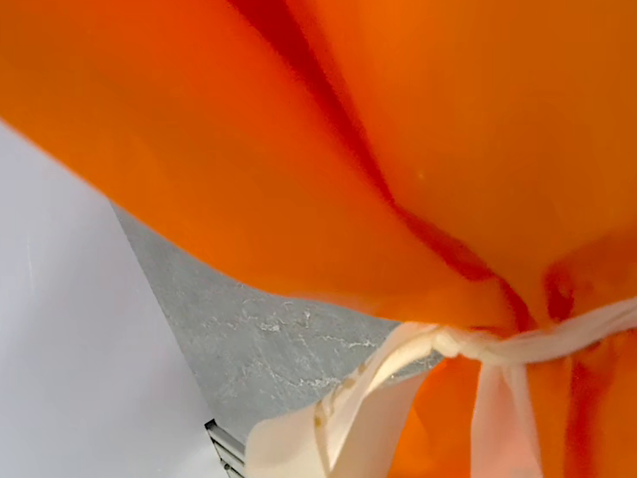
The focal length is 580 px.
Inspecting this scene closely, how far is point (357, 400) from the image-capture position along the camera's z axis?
11.8 centimetres

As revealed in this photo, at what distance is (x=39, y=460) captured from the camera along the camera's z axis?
2.073 feet

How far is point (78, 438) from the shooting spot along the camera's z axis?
0.648 m

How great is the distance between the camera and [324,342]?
12.18 inches

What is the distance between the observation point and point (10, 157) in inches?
24.35

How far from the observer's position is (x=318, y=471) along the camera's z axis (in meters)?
0.116

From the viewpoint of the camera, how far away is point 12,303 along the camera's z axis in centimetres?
62.0

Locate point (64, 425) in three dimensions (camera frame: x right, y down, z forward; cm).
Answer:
(-26.5, 18.6, 64.2)

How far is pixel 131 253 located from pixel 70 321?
9.1cm

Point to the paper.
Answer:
[529, 34]

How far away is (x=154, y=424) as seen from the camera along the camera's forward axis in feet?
2.239

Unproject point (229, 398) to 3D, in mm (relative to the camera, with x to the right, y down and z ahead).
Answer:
(-80, 141, 550)
